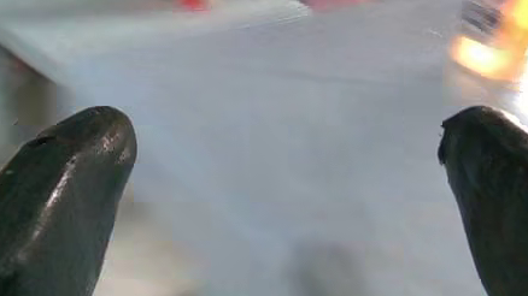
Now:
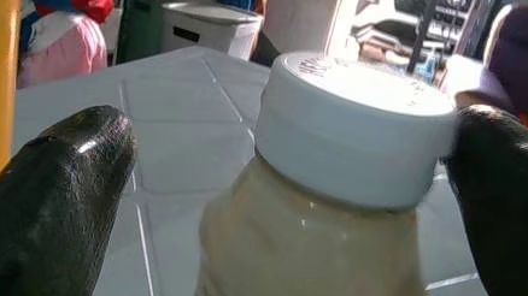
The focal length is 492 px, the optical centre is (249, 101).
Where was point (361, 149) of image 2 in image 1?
out of view
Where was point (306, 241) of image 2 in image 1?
out of view
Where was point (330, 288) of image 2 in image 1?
out of view
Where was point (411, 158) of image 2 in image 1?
out of view
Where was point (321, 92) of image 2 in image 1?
out of view
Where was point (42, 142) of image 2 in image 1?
on the gripper
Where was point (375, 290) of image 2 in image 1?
out of view
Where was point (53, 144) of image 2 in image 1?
on the gripper
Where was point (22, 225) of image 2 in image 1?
on the gripper
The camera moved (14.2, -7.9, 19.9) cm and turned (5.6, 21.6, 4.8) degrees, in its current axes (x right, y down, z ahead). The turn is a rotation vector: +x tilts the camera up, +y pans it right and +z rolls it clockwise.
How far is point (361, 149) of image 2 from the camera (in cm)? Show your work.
Same point in image 1: out of view, so can't triangulate
Depth by eye ≈ 7.7 cm
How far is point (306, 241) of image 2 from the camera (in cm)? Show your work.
Same point in image 1: out of view, so can't triangulate
Depth by eye ≈ 8.4 cm
